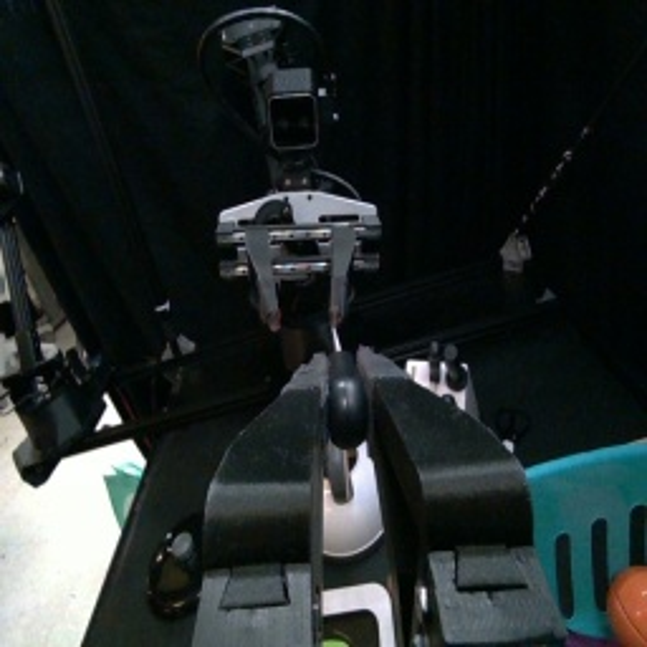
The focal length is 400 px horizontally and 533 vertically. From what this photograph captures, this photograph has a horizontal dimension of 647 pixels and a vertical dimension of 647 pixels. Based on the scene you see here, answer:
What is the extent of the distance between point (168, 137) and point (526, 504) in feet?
2.627

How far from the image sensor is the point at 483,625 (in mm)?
64

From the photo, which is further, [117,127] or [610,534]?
[117,127]

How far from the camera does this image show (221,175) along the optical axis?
0.771 metres

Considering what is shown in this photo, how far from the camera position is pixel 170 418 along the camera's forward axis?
754 mm

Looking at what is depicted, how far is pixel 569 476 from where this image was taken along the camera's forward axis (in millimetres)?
326

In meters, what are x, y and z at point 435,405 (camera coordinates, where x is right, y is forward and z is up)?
(0.027, 0.098, -0.015)

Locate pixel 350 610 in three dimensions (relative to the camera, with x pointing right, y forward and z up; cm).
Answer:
(2.5, 40.5, -22.2)

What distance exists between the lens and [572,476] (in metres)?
0.326

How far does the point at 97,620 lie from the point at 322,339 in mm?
427

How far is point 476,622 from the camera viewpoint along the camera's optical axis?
0.212 ft

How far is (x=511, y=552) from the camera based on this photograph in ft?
0.236

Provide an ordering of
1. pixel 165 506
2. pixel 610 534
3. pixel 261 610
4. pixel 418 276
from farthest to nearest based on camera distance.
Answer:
pixel 418 276 → pixel 165 506 → pixel 610 534 → pixel 261 610

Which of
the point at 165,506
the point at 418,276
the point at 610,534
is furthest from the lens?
the point at 418,276

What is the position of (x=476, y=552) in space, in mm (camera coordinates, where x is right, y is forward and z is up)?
(27, 72, -31)

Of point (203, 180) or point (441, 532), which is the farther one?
point (203, 180)

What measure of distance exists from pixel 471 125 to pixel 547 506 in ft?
1.898

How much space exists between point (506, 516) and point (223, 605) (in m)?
0.052

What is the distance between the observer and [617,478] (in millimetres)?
325

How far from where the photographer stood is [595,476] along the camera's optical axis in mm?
326

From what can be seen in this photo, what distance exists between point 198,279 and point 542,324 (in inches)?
26.70

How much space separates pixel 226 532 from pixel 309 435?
25 mm

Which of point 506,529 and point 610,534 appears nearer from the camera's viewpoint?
point 506,529
